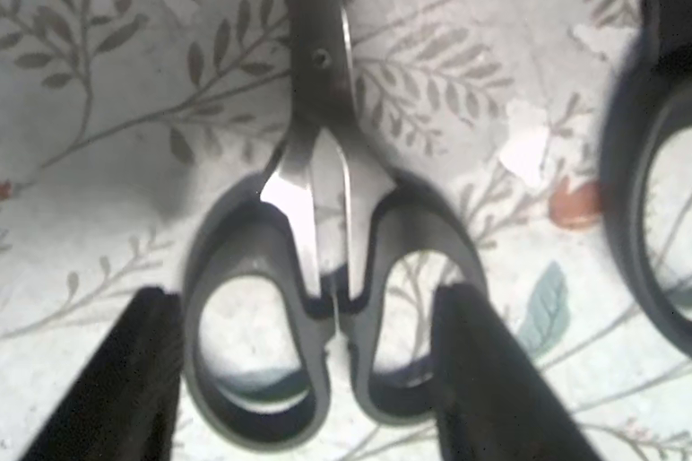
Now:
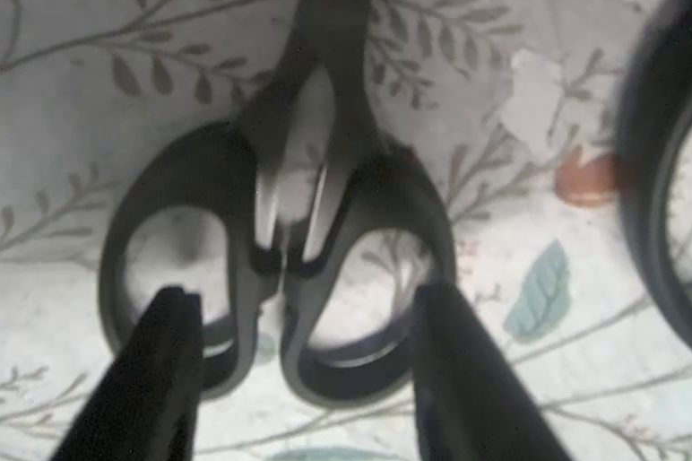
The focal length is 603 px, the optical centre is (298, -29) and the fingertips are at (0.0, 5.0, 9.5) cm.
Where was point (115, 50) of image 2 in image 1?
[173, 124]
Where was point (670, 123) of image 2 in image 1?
[638, 150]
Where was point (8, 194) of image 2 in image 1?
[74, 260]
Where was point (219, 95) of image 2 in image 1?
[261, 156]
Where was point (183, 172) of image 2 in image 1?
[229, 227]
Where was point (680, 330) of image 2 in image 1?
[665, 331]
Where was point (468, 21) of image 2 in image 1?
[468, 78]
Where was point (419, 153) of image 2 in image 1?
[433, 194]
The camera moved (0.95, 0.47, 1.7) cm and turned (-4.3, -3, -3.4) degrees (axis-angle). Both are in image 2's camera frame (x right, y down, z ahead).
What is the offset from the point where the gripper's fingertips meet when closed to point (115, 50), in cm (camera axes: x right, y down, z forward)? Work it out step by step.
Match in image 1: (173, 124)
Lens distortion: small
Corrected for the turn = (173, 124) rotated by (4.3, 3, 3.4) degrees = (200, 69)
Disparity in x = 200 - 115 = 85 px
Pixels from centre = 200 - 298 = -98 px
Depth = (focal length · move right - pixels from centre · move ahead) / disparity = (603 · 0.95 - (-98) · 1.7) / 85 = (572.85 - (-166.6)) / 85 = 739.45 / 85 = 8.7 cm
Right of the camera = (x - centre x) · depth / focal length = (115 - 298) · 8.7 / 603 = -2.6 cm
Down from the camera = (y - centre y) · depth / focal length = (50 - (-29)) · 8.7 / 603 = 1.1 cm
Offset = (right, down, depth) - fingertips = (-2.6, 1.1, 8.7) - (0.0, 5.0, 9.5) = (-2.6, -3.9, -0.8) cm
Is that point where the fingertips would close? no
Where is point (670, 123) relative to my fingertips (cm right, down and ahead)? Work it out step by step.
Match in image 1: (638, 150)
Lens distortion: small
Corrected for the turn = (638, 150) rotated by (4.3, 3, 3.4) degrees = (663, 127)
Disparity in x = 663 - 670 = -7 px, too small to triangulate
Depth by eye ≈ 8.6 cm
Right of the camera ≈ 5.3 cm
Down from the camera ≈ 2.0 cm
Offset = (right, down, depth) - fingertips = (5.3, 2.0, 8.6) - (0.0, 5.0, 9.5) = (5.3, -3.0, -0.9) cm
Is that point where the fingertips would close? no
